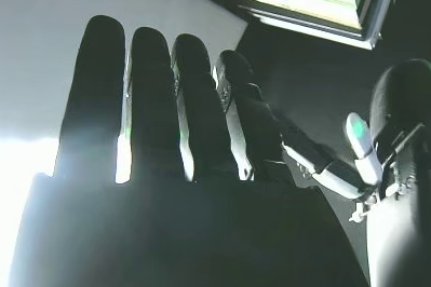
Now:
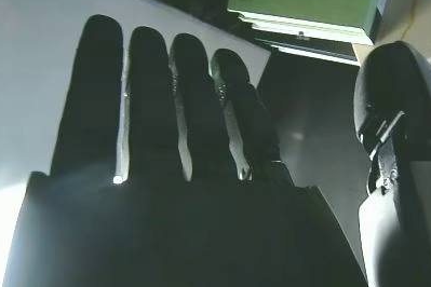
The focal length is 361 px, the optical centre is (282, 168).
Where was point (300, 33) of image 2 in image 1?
[283, 0]
